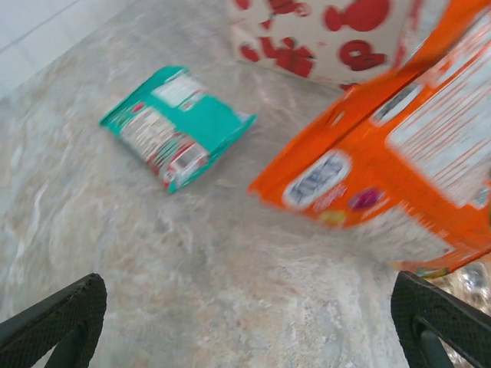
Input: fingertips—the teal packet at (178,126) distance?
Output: 0.269 meters
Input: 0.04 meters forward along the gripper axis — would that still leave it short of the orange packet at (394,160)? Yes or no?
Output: yes
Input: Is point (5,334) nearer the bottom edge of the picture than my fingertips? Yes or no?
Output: yes
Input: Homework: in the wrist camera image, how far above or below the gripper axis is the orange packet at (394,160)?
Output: up: 0.018 meters
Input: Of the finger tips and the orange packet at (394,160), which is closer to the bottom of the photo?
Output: the finger tips
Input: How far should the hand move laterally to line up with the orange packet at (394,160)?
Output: right: 0.070 meters
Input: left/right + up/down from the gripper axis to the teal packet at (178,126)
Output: left: 0.076 meters; down: 0.023 meters
